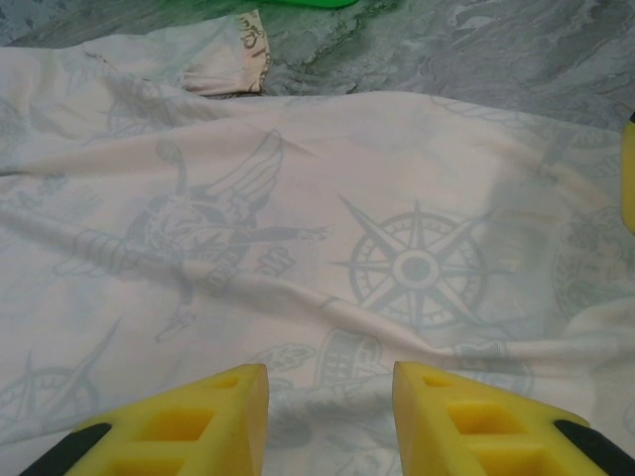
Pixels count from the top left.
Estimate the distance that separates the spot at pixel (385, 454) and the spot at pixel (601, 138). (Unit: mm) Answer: about 238 mm
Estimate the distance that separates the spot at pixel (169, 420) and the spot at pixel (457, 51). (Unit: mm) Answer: about 358 mm
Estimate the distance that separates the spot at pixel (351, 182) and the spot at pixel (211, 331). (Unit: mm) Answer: about 124 mm
